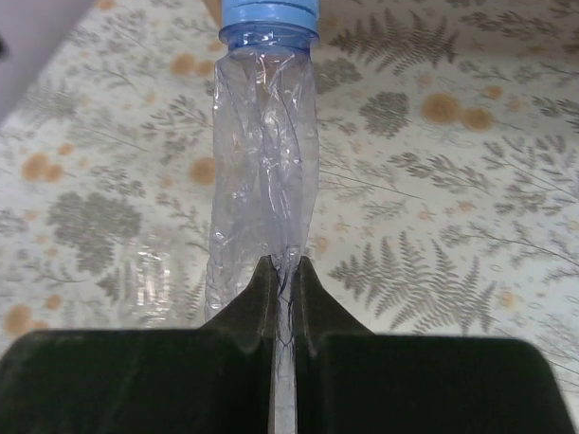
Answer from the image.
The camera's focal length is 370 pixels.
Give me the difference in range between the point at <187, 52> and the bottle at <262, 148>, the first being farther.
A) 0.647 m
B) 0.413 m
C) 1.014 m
B
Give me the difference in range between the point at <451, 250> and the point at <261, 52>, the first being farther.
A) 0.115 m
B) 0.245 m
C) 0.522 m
B
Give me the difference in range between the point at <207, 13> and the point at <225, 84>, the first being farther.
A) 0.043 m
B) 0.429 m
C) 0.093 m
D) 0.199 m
B
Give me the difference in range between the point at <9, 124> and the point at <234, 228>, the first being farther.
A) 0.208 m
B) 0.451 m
B
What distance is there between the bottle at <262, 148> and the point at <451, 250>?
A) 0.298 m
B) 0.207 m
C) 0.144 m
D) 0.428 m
A
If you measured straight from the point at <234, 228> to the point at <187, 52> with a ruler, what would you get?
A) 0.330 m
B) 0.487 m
B
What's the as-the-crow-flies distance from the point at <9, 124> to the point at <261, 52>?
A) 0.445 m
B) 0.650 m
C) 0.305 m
B
